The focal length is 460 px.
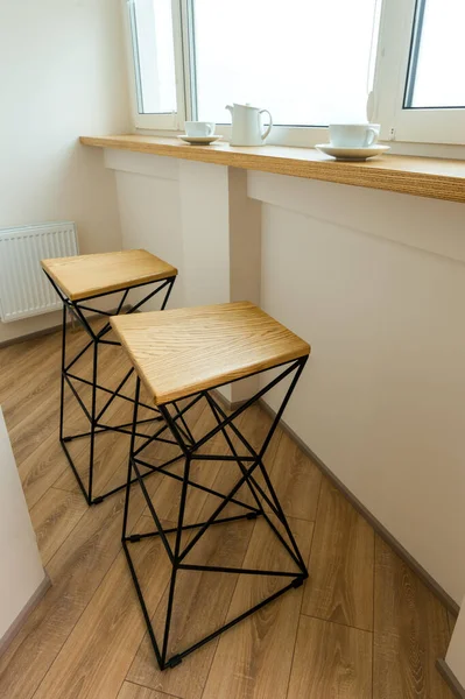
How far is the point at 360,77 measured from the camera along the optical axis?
131cm

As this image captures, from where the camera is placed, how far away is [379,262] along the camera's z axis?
124cm

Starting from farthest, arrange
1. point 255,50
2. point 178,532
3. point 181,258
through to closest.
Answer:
point 181,258, point 255,50, point 178,532

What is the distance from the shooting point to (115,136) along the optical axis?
249 centimetres

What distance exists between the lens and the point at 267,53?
1.67 meters

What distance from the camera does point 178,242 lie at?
2355mm

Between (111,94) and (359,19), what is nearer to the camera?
(359,19)

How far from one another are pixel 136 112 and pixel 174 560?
8.13 feet

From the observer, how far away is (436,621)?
3.91ft

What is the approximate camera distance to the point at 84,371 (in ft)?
7.73

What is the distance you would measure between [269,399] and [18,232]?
5.16ft

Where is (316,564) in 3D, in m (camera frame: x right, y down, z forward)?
(0.25, 0.63, 1.35)

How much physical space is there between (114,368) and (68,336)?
1.85 feet

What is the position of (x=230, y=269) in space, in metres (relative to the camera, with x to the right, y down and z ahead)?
(-0.01, -0.30, 1.74)

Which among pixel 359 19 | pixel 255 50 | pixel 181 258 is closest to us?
pixel 359 19

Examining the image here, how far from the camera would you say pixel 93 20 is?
2.40 meters

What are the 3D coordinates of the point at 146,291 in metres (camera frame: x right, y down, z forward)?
(-0.52, -0.35, 2.79)

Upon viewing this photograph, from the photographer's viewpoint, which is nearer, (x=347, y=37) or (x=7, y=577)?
(x=7, y=577)

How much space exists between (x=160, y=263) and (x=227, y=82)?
3.04ft

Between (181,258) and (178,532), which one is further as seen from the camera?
(181,258)

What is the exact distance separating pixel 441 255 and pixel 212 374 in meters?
0.59

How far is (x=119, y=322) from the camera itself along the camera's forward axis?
115 centimetres

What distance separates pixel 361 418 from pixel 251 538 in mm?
510
